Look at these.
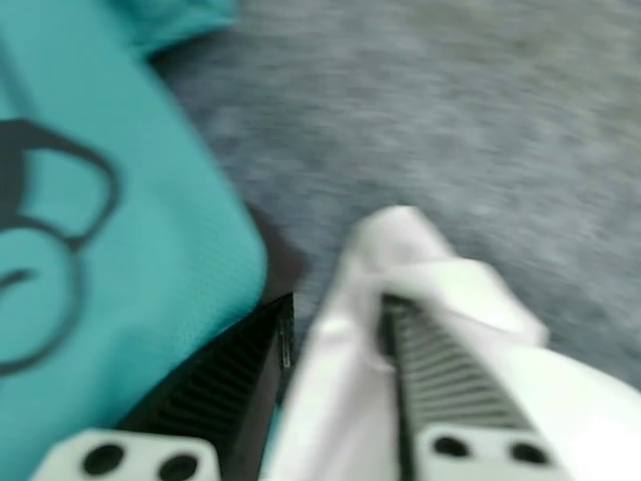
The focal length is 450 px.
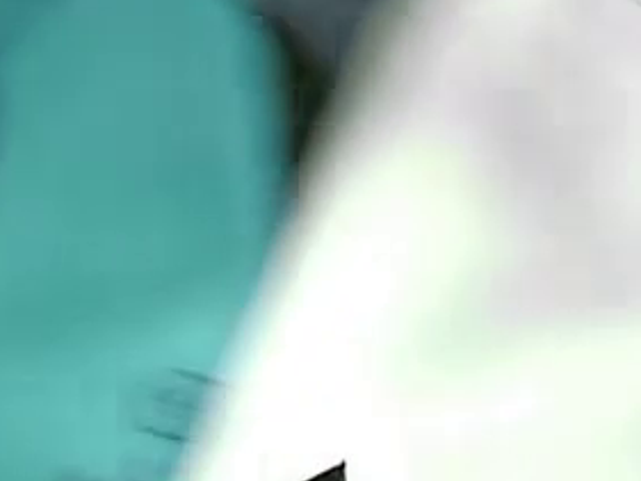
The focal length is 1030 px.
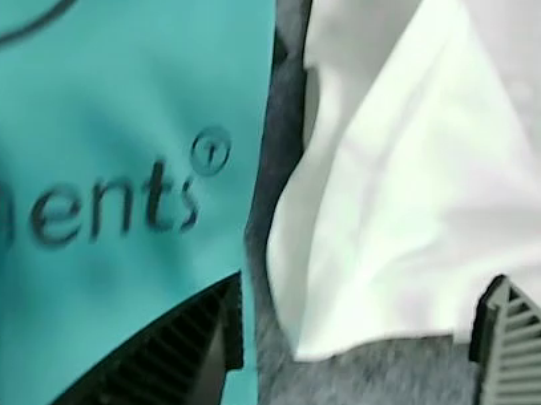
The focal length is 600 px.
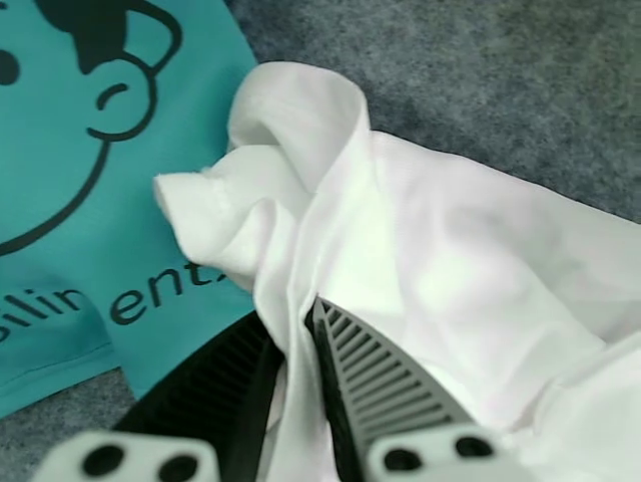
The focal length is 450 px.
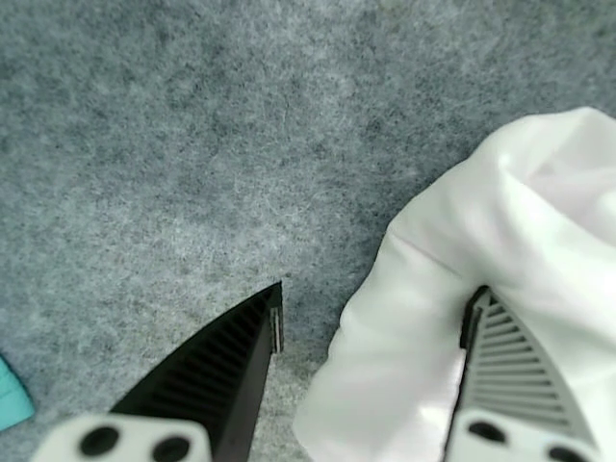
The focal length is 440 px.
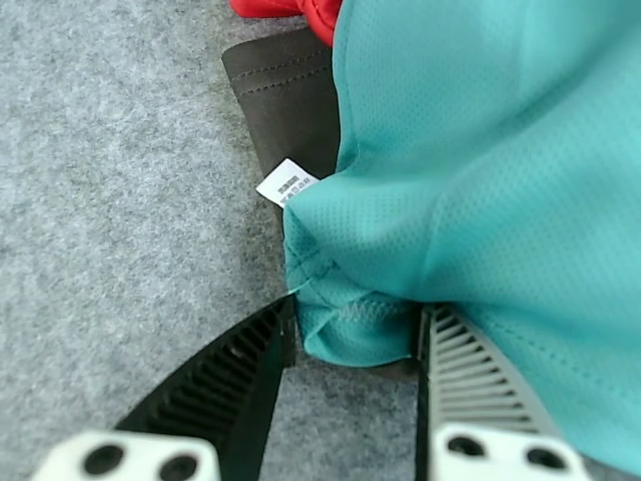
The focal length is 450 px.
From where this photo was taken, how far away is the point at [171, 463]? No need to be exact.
7 cm, roughly.
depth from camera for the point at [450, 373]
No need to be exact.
I'd estimate 9 cm.
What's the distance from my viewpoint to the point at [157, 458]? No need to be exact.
It's roughly 7 cm from the lens.
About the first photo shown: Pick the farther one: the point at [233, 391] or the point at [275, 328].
The point at [275, 328] is further.
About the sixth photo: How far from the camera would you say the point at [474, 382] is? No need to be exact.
Close to 9 cm.
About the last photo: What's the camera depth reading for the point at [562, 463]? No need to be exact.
Approximately 7 cm.
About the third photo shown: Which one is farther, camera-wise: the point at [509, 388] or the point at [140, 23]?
the point at [140, 23]
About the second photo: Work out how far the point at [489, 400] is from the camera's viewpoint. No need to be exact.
Estimated at 17 cm.
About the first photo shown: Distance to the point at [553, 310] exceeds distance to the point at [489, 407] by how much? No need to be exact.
The point at [553, 310] sits 4 cm further back.
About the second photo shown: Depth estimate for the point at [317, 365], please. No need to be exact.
The point at [317, 365] sits about 16 cm away.
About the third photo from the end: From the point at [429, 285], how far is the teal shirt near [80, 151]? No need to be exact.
My estimate is 12 cm.
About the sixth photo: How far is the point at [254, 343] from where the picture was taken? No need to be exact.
I'd estimate 11 cm.
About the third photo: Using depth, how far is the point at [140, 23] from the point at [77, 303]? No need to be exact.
Estimated: 7 cm.
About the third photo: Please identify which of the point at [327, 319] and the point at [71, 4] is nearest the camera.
Should be the point at [71, 4].
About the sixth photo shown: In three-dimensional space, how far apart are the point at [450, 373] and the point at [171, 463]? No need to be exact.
Close to 6 cm.
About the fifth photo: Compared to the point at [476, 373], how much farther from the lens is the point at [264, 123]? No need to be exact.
I'd say 4 cm.
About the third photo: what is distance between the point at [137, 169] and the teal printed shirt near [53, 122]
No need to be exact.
Estimated: 2 cm.
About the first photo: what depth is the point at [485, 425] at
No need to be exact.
Somewhere near 8 cm.
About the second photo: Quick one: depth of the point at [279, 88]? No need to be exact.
Looks like 16 cm.
